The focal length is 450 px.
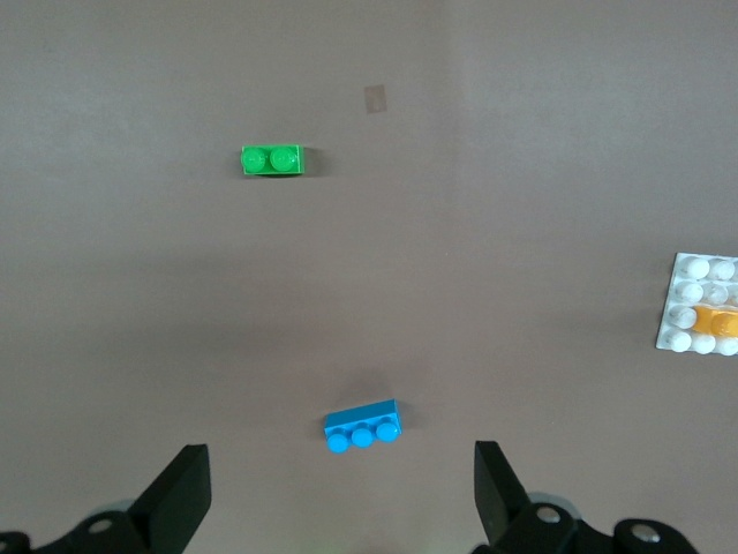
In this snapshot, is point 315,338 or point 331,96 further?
point 315,338

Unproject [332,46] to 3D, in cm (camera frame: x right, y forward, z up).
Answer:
(-4.5, 50.2, 26.5)

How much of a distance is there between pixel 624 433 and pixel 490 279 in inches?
11.53

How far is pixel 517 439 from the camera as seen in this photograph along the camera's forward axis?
61.0 cm

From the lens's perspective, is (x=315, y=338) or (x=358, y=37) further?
(x=315, y=338)

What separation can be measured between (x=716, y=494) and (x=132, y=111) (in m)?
0.924

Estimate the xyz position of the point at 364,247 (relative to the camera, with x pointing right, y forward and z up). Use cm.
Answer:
(-0.9, 55.2, 4.2)

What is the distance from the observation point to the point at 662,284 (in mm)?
563

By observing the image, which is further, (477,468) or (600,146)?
(600,146)

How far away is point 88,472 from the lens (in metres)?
0.619

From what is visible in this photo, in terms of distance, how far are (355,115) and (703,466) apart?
669 millimetres

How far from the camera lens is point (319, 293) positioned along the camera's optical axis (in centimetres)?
56.4

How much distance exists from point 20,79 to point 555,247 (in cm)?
65.8

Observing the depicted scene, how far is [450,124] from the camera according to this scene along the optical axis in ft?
1.707

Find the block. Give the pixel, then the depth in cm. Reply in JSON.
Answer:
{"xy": [715, 320], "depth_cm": 52.9}

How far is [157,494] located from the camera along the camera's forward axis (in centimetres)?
11.7

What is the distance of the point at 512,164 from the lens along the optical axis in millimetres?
531

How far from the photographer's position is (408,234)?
0.548m
